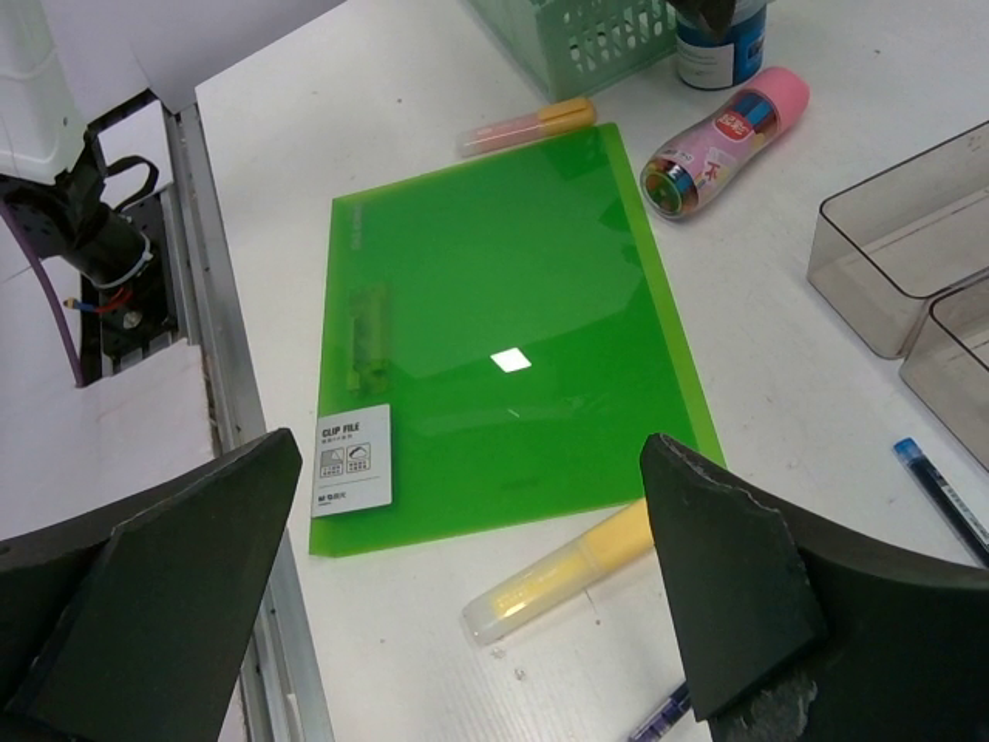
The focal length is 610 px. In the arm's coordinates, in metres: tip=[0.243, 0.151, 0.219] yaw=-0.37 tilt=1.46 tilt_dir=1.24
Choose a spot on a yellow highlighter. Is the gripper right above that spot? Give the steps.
Yellow highlighter: at (564, 577)
Spot straight below the gripper: (585, 614)
Offset right in the image: about -0.007 m
Offset up in the image: about 0.015 m
Image right, in the arm's axes = (cos(yaw), sin(yaw)) = (cos(-0.37), sin(-0.37)) = (0.932, -0.362)
Image up, in the arm's axes = (-sin(yaw), cos(yaw)) = (0.362, 0.932)
Move = offset right * image right + offset up * image up = -0.007 * (0.932, -0.362) + 0.015 * (0.362, 0.932) = (-0.001, 0.017) m
Target = tip + move = (0.243, 0.151) + (-0.001, 0.017) = (0.242, 0.168) m
Distance to move = sqrt((-0.001)^2 + 0.017^2) = 0.017 m
Lined up (within 0.02 m)? 0.017 < 0.02, so yes
